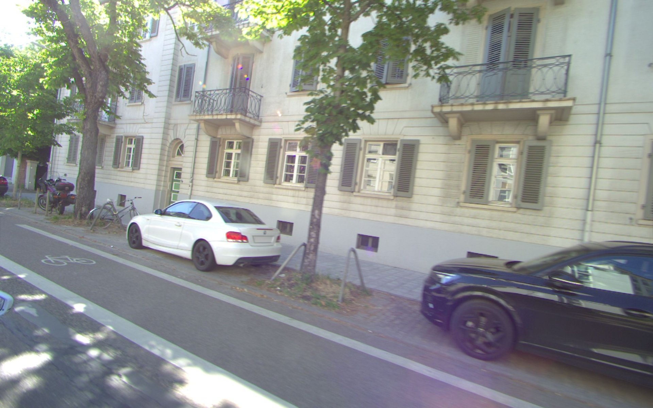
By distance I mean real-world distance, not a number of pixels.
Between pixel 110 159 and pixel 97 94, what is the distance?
9432 mm

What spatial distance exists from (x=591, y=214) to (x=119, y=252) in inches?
427

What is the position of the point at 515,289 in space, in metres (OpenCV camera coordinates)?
(2.23, 0.87, 4.00)

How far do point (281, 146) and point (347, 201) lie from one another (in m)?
3.51

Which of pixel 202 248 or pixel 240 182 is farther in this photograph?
pixel 240 182

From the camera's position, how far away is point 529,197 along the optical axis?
27.4 feet

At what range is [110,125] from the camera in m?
18.1

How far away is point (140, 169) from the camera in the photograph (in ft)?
55.0

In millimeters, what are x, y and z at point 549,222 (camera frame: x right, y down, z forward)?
(5415, 214, 8213)

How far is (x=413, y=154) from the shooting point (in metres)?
9.96

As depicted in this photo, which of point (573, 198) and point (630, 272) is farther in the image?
point (573, 198)

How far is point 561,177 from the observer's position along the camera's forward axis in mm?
8136

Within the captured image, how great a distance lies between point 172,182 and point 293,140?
7539 mm

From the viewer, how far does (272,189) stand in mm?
12663

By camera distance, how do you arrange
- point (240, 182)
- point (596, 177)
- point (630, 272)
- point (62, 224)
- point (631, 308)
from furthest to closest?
point (240, 182)
point (62, 224)
point (596, 177)
point (630, 272)
point (631, 308)

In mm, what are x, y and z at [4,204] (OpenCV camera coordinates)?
(-13100, -344, 13580)

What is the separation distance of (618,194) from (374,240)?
6054 mm

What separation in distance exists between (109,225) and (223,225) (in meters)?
6.53

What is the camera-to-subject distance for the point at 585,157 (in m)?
7.93

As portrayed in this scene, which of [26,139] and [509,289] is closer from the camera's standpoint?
[509,289]

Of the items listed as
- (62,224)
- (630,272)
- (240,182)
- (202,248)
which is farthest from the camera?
(240,182)

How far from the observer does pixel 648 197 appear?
7313mm

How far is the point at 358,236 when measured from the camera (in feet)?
35.4
